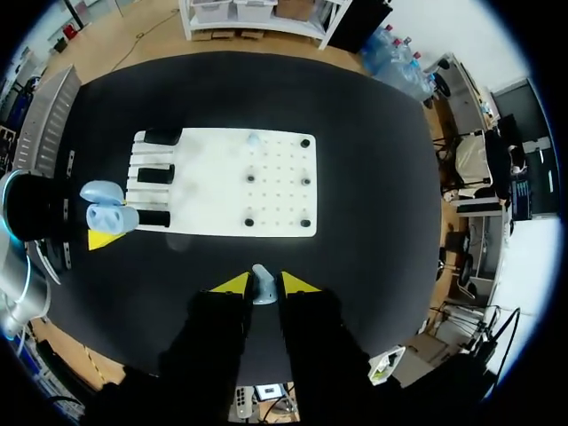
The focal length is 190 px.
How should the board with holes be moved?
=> Keep it level and hold it by its edges so the pegs don't fall out.
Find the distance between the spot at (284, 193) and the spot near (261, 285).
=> 181 millimeters.
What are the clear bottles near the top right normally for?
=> They are normally used to hold drinks such as water.
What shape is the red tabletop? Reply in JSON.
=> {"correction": "The tabletop is black, not red.", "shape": "roughly rectangular with rounded corners"}
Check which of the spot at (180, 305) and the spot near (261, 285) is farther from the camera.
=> The spot at (180, 305).
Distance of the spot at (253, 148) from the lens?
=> 263 millimeters.
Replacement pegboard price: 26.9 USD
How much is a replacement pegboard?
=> A replacement pegboard costs 26.9 USD.
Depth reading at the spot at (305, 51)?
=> 1121 millimeters.
